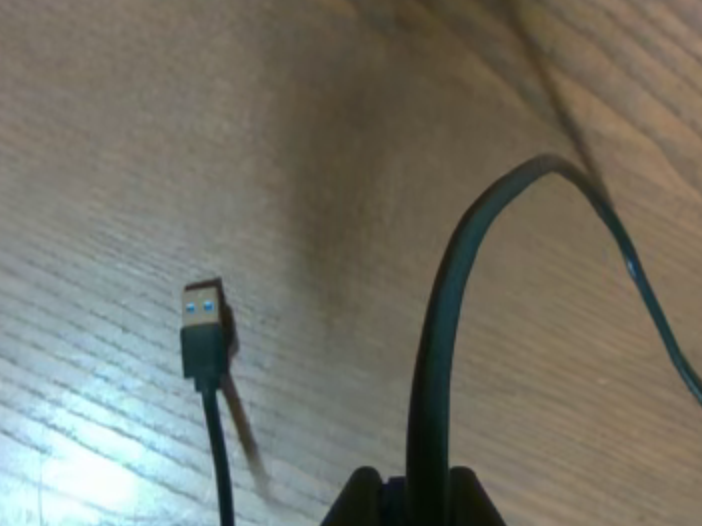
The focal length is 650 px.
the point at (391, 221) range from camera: 23.9 cm
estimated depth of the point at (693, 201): 25.6 cm
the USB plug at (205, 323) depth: 23.0 cm
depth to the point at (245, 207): 23.1 cm
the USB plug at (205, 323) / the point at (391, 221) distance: 7.5 cm
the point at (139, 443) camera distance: 23.0 cm
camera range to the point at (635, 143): 25.1 cm
